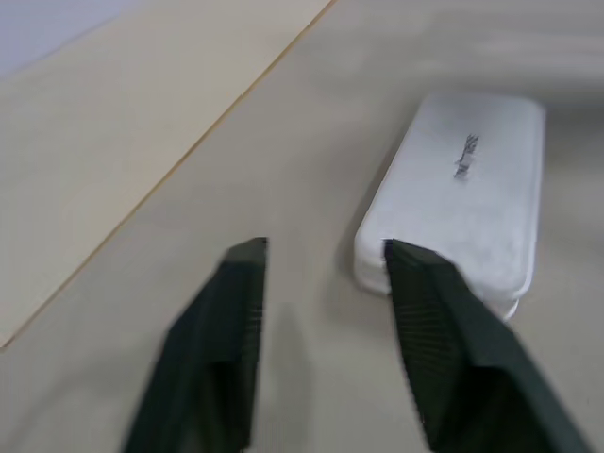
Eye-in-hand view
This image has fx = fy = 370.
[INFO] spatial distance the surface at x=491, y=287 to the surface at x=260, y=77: 32.0 cm
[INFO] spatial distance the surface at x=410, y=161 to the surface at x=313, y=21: 34.1 cm
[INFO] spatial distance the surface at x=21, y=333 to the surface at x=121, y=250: 7.3 cm
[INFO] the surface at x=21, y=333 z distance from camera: 21.7 cm
